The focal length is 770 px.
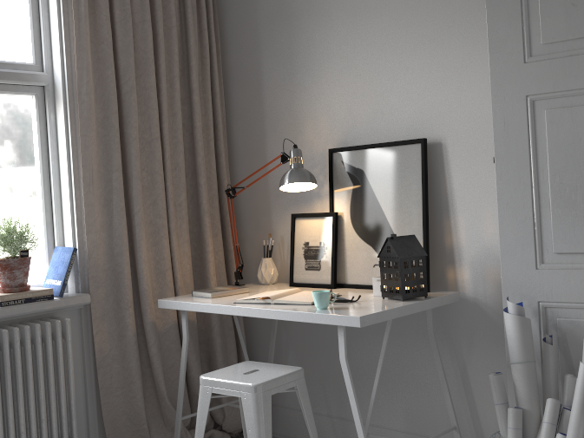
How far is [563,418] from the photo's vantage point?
8.45ft

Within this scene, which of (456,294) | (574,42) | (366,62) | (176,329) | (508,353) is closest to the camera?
(574,42)

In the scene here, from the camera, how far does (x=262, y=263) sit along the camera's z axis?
3.66m

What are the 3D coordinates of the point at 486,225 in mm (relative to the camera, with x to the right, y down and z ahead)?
(743, 26, 3021)

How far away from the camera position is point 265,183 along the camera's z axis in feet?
12.4

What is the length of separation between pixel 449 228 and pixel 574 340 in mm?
657

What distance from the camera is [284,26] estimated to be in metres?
3.64

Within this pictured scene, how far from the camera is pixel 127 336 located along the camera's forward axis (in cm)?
338

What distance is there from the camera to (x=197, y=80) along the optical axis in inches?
146

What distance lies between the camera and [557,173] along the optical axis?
8.84ft

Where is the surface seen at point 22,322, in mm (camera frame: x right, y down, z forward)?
(-1118, 430, 3134)

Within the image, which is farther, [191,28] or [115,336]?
[191,28]

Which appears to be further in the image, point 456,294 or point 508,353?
point 456,294

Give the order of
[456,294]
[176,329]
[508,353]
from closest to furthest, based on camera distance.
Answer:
1. [508,353]
2. [456,294]
3. [176,329]

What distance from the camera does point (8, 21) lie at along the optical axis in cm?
326

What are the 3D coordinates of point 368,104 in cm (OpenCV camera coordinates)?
(33, -49, 335)

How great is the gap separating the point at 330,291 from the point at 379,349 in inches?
21.6

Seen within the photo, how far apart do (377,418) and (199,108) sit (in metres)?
1.66

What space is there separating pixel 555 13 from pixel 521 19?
115 millimetres

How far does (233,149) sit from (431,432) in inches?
65.2

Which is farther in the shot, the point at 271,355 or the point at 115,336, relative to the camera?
the point at 271,355

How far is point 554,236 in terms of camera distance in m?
2.71

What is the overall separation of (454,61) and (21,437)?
227 cm
